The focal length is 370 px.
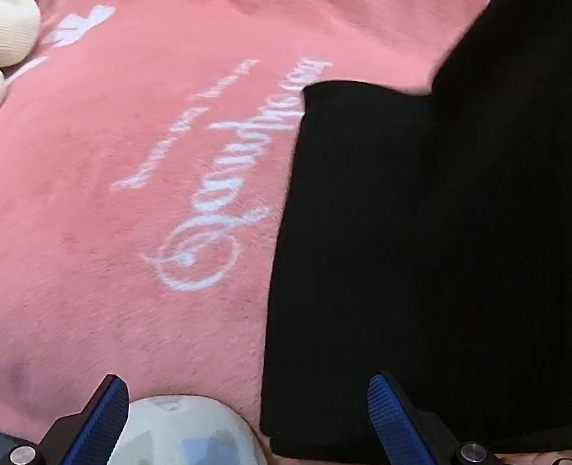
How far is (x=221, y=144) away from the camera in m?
0.255

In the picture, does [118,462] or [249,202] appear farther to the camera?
[249,202]

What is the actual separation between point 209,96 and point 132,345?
208mm

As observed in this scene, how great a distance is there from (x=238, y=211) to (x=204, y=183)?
32 mm

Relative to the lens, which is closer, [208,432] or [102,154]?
[208,432]

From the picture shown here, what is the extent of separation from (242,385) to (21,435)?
25.6 centimetres

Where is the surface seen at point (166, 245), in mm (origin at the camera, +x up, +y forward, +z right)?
(-7, 216, -73)

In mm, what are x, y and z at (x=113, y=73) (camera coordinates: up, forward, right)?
(169, 323, -170)

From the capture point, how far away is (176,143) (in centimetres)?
25.4

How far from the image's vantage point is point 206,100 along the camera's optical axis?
0.290 m

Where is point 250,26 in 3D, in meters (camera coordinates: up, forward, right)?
(0.267, 0.421, -0.038)

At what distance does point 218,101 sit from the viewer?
0.953ft

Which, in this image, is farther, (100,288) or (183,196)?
(183,196)

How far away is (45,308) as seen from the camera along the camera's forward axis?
20.3cm

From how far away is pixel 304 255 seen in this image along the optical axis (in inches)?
8.19

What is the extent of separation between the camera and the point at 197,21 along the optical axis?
422 mm

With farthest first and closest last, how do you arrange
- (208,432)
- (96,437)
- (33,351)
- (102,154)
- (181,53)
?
(181,53) > (102,154) > (33,351) > (208,432) > (96,437)

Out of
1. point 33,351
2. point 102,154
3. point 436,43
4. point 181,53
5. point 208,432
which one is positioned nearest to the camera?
point 208,432

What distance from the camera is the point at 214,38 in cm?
38.5

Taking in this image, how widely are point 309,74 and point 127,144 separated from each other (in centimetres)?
19.0

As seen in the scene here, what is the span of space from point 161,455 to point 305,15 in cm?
52.8

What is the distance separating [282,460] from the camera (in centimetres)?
20.6

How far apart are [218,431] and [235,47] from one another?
14.63 inches
